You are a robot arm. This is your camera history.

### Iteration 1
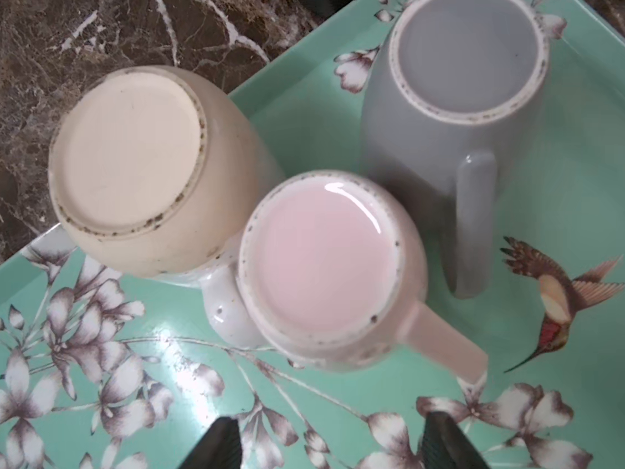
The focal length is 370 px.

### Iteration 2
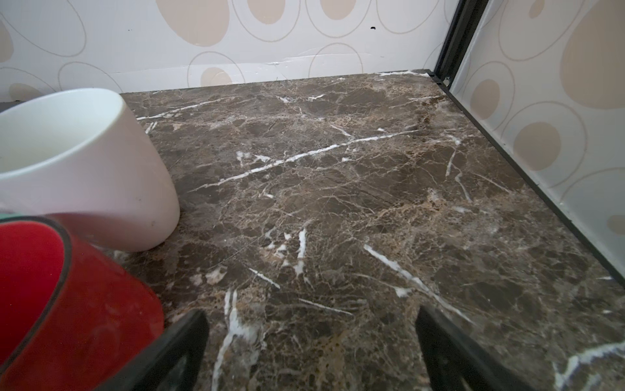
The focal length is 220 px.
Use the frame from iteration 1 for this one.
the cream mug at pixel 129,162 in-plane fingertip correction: Left 8.0 cm, up 4.3 cm
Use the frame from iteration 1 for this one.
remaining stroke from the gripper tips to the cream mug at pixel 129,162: 7.6 cm
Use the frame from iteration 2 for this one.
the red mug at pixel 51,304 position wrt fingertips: Left 10.0 cm, up 1.6 cm, back 0.6 cm
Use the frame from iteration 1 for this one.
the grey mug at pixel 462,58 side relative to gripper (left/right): Right
